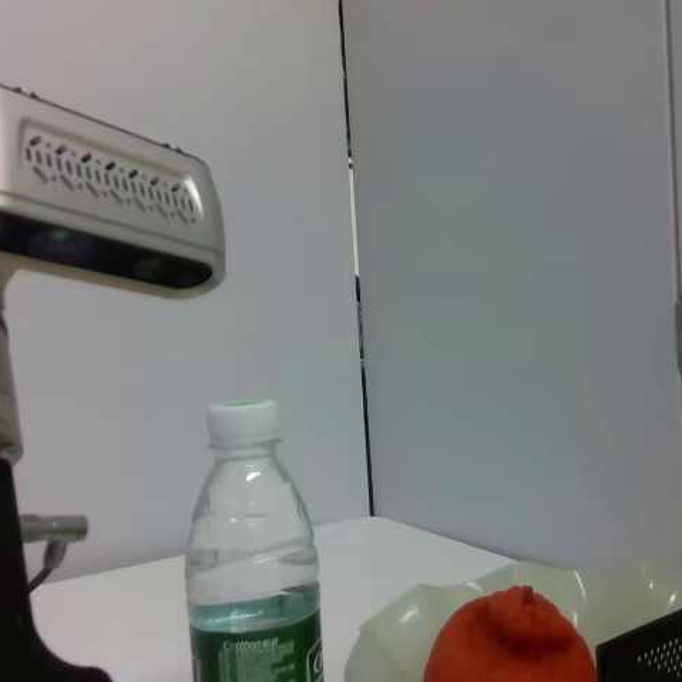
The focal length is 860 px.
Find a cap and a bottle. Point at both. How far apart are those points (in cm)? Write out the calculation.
Cap: pixel (238, 425), depth ≈ 38.1 cm
Bottle: pixel (249, 554), depth ≈ 37.9 cm
Gap across the image ≈ 5.7 cm
Depth gap = 38.1 − 37.9 = 0.2 cm
Total distance = √(gap across the image² + depth gap²) = √(5.7² + 0.2²) = 5.7 cm
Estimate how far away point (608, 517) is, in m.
0.642
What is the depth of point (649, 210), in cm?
59.0
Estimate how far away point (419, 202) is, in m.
0.803
